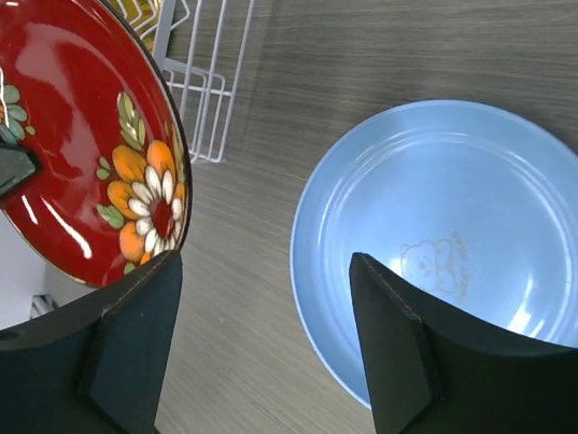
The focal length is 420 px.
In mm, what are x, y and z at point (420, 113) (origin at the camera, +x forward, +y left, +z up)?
(255, -79, 62)

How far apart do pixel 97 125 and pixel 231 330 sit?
262mm

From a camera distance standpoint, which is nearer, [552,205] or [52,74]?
[52,74]

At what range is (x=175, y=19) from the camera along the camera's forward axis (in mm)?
474

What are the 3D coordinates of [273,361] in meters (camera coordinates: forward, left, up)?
(0.368, 0.013, -0.125)

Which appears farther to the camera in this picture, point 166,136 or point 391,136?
point 391,136

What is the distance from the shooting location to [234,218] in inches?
15.91

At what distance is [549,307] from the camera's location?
0.227m

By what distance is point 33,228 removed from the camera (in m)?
0.234

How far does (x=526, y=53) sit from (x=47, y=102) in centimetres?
25.9

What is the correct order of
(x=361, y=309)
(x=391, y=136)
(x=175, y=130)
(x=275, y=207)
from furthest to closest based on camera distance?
1. (x=275, y=207)
2. (x=391, y=136)
3. (x=175, y=130)
4. (x=361, y=309)

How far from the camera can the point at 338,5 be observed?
1.066 feet

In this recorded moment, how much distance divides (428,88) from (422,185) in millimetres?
64

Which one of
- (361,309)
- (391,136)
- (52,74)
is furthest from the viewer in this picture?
(391,136)

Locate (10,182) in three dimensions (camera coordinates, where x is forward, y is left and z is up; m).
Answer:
(0.221, 0.152, 0.019)

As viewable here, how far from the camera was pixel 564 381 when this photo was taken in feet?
0.154

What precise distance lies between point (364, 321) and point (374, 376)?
1.7 cm

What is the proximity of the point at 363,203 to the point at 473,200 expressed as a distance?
2.90 inches

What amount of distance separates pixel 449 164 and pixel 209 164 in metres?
0.247

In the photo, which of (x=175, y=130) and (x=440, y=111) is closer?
(x=175, y=130)

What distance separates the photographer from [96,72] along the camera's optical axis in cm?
17.5

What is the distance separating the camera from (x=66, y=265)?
0.230 meters

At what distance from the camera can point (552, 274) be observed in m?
0.226
